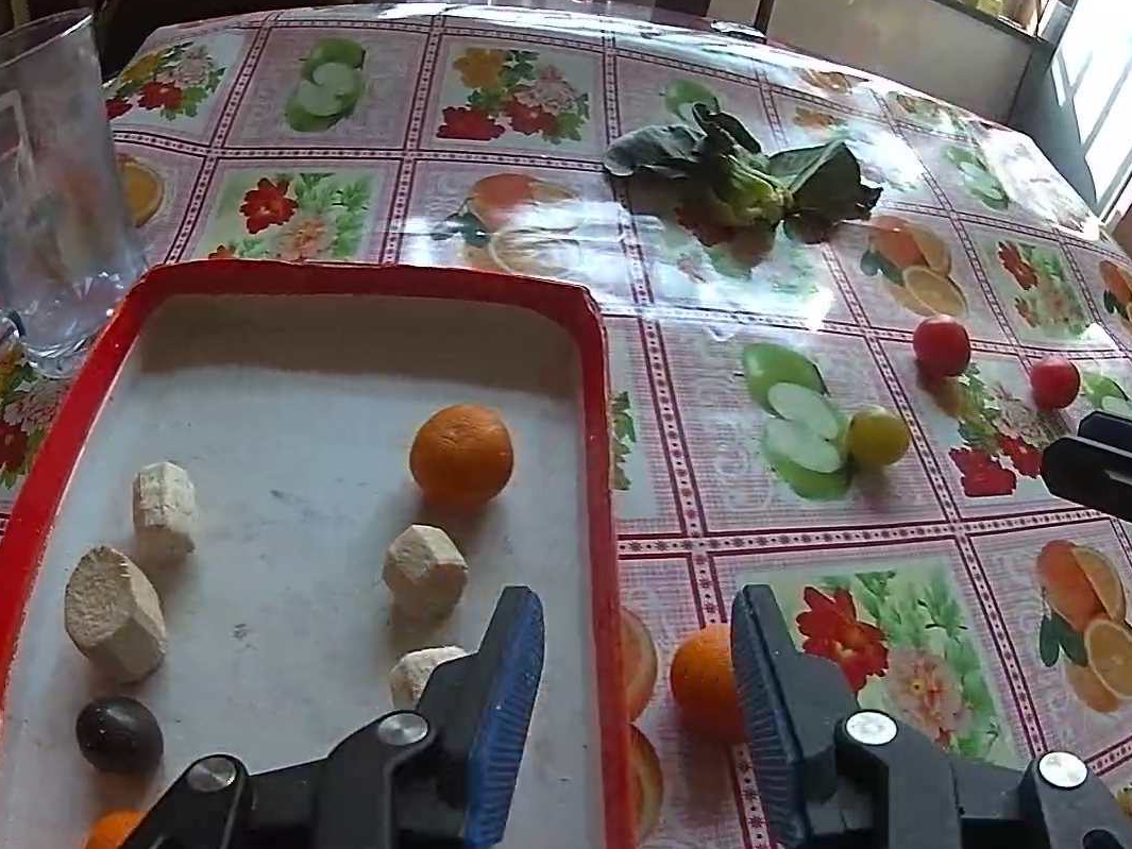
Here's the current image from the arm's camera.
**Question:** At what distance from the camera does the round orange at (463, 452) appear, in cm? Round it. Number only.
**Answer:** 20

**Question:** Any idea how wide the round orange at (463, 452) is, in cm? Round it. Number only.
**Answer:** 3

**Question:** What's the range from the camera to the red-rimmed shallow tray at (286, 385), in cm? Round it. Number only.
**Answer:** 24

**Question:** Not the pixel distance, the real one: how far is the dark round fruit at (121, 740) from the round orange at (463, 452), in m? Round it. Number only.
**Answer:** 0.14

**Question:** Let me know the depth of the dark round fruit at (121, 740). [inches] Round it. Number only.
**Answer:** 5

